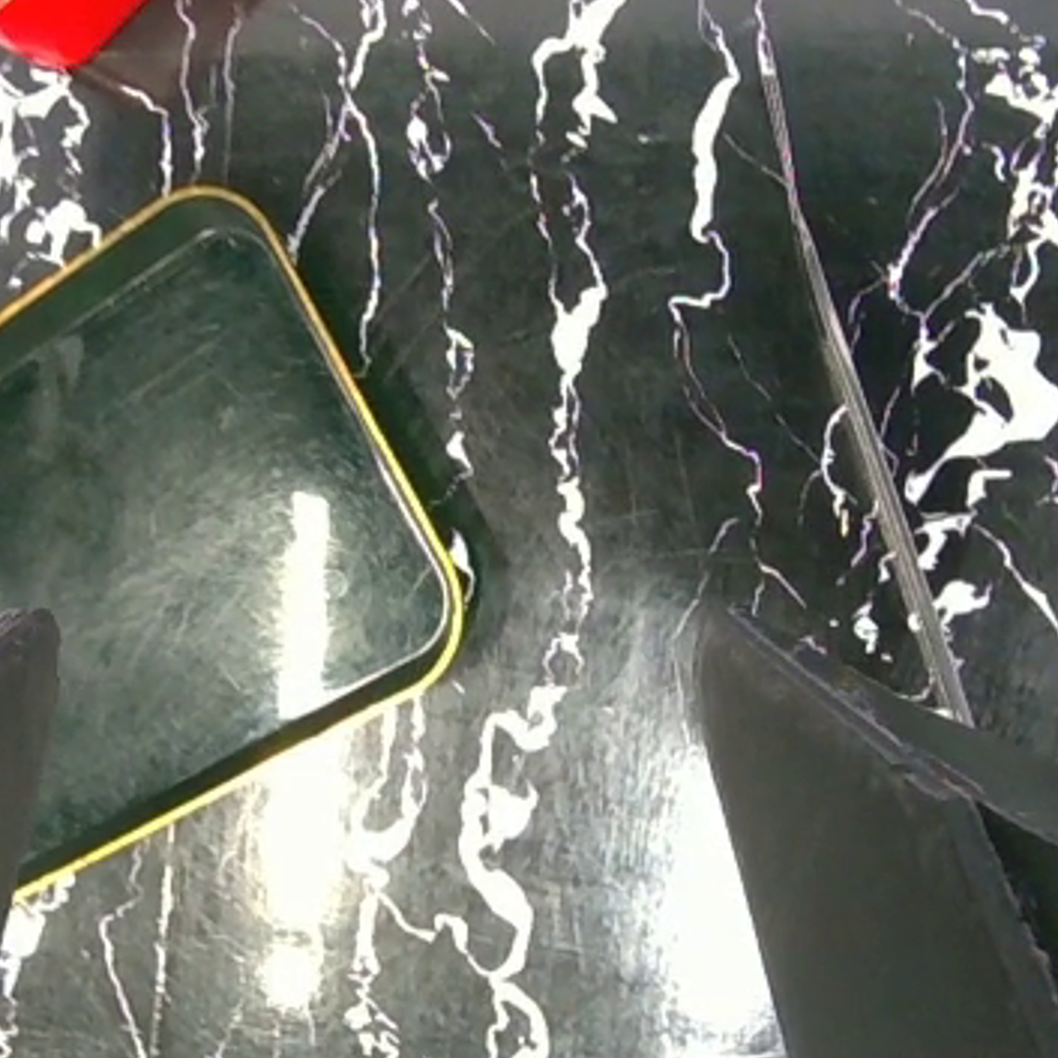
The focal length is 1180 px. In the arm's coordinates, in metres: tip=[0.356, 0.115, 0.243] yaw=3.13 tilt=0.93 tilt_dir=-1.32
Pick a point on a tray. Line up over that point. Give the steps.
Tray: at (91, 531)
Going straight down, the gripper lands at: (618, 556)
Offset right in the picture ≈ -0.187 m
Offset up in the picture ≈ 0.007 m
Picture right, in the arm's axes = (cos(yaw), sin(yaw)) = (cos(3.13), sin(3.13)) = (-1.000, 0.012)
Picture up, in the arm's axes = (-sin(yaw), cos(yaw)) = (-0.012, -1.000)
Move = offset right * picture right + offset up * picture up = -0.187 * (-1.000, 0.012) + 0.007 * (-0.012, -1.000) = (0.187, -0.009) m
Target = tip + move = (0.356, 0.115) + (0.187, -0.009) = (0.543, 0.106) m
Distance to move = sqrt(0.187^2 + (-0.009)^2) = 0.187 m
Lined up already (within 0.02 m)? 0.187 >= 0.02, so no
